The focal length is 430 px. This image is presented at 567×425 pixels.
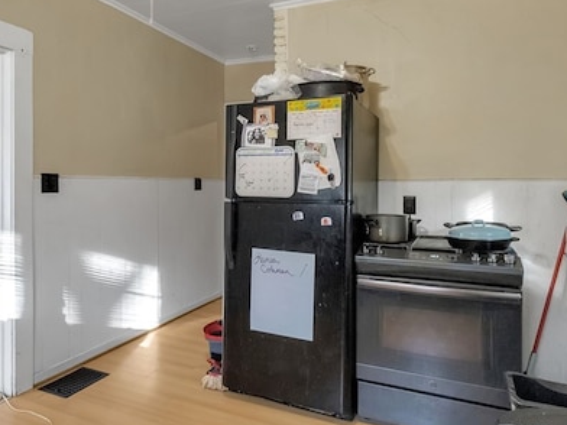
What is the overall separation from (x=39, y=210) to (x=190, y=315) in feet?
6.04

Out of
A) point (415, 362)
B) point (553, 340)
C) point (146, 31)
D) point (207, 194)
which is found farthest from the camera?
point (207, 194)

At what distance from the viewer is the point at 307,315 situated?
2273mm

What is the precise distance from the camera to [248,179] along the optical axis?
7.74 feet

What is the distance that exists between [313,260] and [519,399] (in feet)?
3.35

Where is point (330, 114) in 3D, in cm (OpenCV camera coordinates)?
(23, -50, 219)

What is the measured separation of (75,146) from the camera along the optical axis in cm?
271

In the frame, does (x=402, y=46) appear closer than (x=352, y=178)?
No

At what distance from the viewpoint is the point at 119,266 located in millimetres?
3118

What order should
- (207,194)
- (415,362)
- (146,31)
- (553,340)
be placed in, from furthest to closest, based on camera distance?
(207,194) > (146,31) > (553,340) > (415,362)

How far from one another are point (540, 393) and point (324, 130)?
142 centimetres

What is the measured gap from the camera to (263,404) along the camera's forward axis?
96.2 inches

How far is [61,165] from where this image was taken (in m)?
2.61

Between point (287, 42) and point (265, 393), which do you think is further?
point (287, 42)

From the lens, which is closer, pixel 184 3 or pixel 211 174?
pixel 184 3

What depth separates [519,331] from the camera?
1.97 m

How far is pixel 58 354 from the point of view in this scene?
8.74 ft

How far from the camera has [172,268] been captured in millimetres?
3722

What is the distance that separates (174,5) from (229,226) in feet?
5.90

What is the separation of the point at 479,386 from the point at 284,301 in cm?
97

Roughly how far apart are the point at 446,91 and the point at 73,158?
2.43 meters

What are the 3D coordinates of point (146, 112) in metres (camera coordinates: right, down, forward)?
(-1.12, -0.82, 3.35)

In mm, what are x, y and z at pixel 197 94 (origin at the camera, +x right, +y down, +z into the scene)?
(-845, -1145, 4016)
